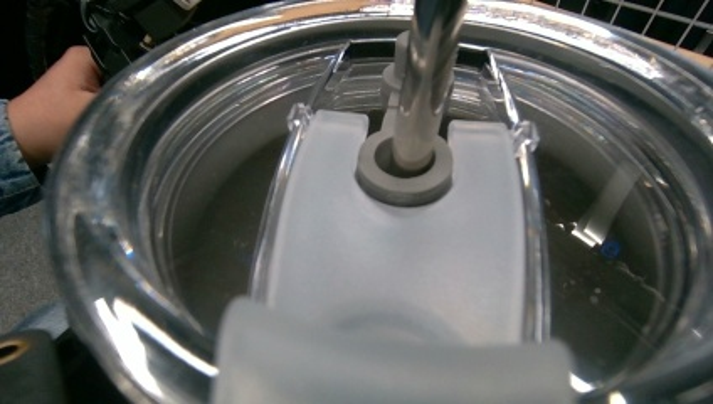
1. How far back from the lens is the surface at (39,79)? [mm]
281 millimeters
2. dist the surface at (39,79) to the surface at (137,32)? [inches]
3.6 inches
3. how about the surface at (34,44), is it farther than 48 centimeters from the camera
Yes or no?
no
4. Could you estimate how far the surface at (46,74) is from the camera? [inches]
11.0 inches
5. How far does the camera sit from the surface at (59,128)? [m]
0.277 meters
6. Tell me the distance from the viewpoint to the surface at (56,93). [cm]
27.4 centimeters
